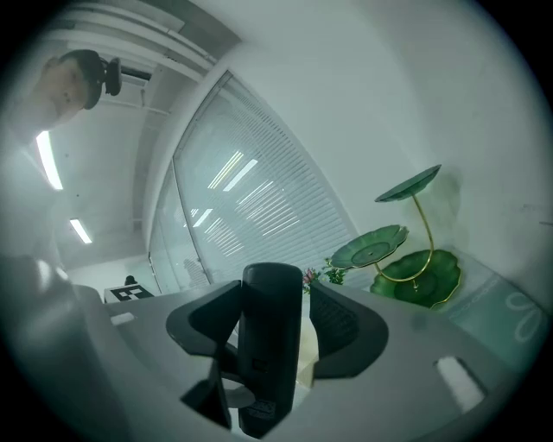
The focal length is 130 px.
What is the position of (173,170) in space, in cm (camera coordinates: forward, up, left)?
(113.1, 51.6, 108.5)

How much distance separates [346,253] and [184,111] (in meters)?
1.864

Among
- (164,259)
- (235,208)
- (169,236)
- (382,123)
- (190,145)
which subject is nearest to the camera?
(382,123)

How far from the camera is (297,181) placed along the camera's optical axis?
51.9 cm

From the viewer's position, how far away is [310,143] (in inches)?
17.64

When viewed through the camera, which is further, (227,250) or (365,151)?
(227,250)

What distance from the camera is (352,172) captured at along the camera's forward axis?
0.385 meters

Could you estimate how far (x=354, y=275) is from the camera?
42.2 cm

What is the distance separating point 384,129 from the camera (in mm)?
306

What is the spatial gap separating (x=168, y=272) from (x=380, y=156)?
277.3 cm

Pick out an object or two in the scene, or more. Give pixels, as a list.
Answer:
- remote (270,346)

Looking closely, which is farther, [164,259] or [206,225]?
[164,259]

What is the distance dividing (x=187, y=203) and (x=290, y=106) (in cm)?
108.0

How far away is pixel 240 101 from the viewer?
2.070ft

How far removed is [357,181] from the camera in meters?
0.381

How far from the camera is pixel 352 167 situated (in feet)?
1.260

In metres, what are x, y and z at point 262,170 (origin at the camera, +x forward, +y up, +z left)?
(0.597, 0.231, 0.063)

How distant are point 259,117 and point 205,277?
3.995 feet
